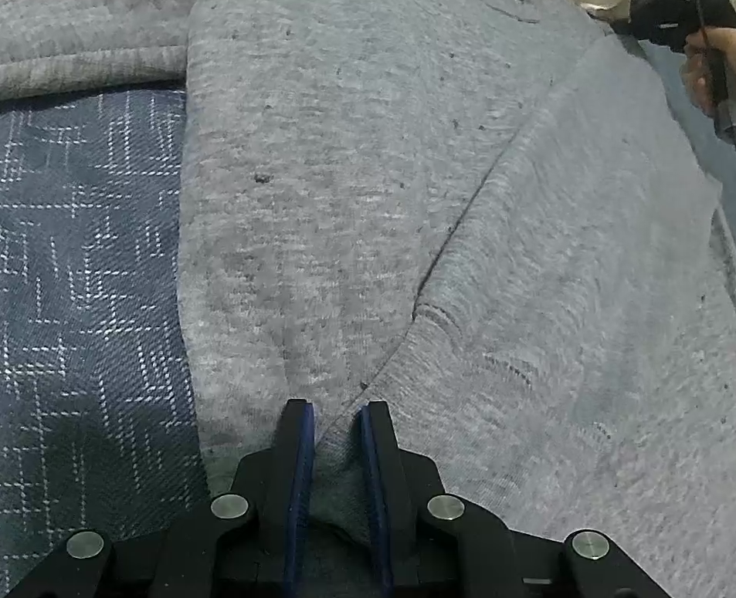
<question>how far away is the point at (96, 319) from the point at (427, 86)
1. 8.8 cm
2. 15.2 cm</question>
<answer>2</answer>
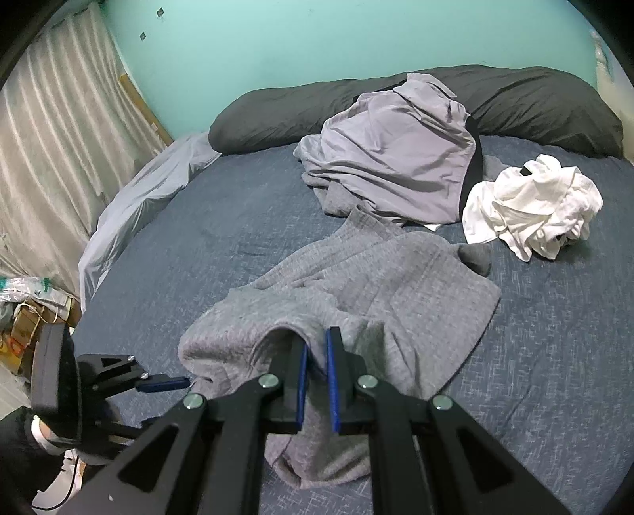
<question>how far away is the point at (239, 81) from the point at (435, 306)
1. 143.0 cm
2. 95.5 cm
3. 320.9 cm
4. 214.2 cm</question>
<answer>1</answer>
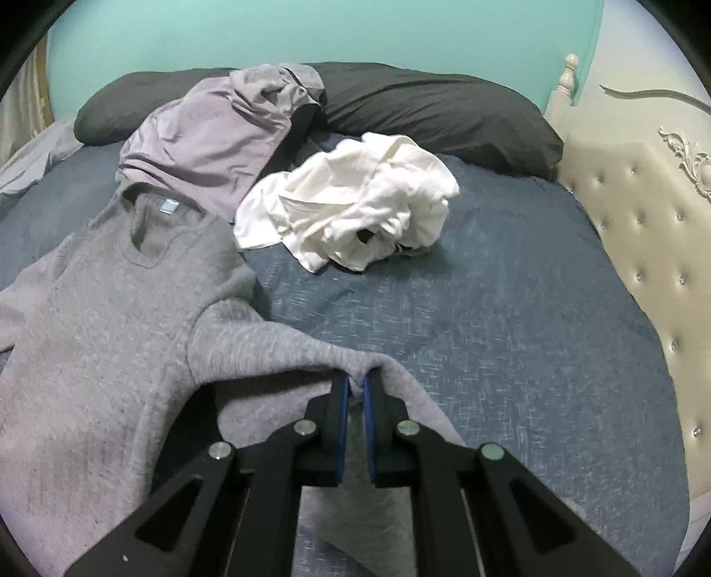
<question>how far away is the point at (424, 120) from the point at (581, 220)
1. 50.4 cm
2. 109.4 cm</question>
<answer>1</answer>
